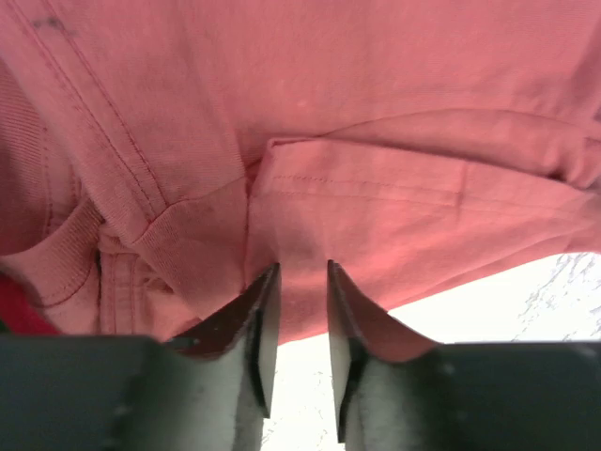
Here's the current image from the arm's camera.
Q1. Is the spot at <32, 154> nearer to the point the photo was taken from than the spot at <259, 417>?
a) No b) Yes
A1. a) No

Q2. depth from camera for the spot at <232, 214>
a) 0.090 meters b) 0.135 meters c) 0.059 meters
A2. b) 0.135 meters

Q3. please estimate depth for the spot at <377, 311>
a) 0.379 meters b) 0.190 meters c) 0.048 meters d) 0.095 meters
A3. d) 0.095 meters

Q4. What depth would a depth sensor at the camera report for the spot at <583, 229>?
a) 0.358 meters b) 0.135 meters c) 0.220 meters
A4. c) 0.220 meters

